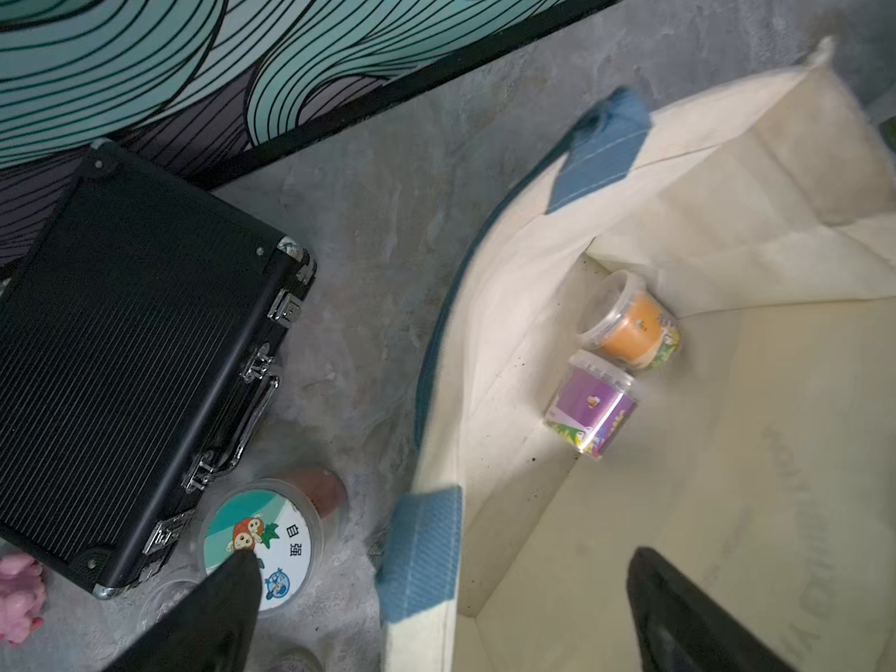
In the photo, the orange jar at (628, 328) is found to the right of the gripper.
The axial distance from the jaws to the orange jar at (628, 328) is 21 centimeters.
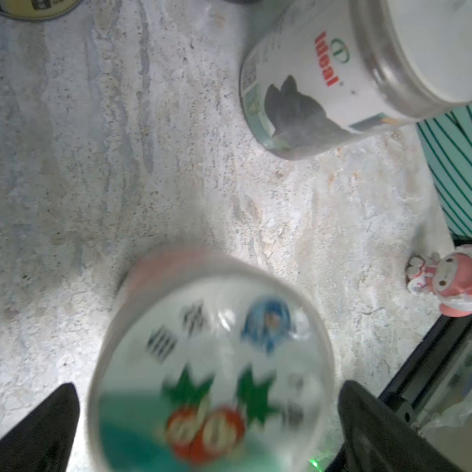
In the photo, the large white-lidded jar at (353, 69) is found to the right of the gripper.
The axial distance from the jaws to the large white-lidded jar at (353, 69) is 7 centimeters.
